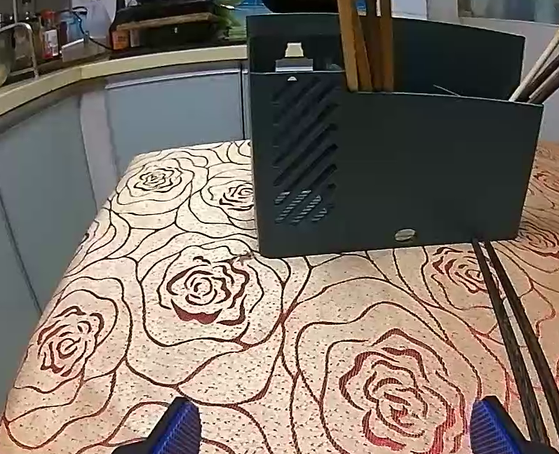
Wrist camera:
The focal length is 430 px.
Operator: Could you figure out which of pixel (59, 50) and pixel (408, 191) is farther away?
Robot: pixel (59, 50)
Operator: Which of these is closer to the viewer: pixel (327, 114) or pixel (555, 396)?
Robot: pixel (555, 396)
Operator: the depth at pixel (186, 271)? Round it.
Robot: 0.29 m
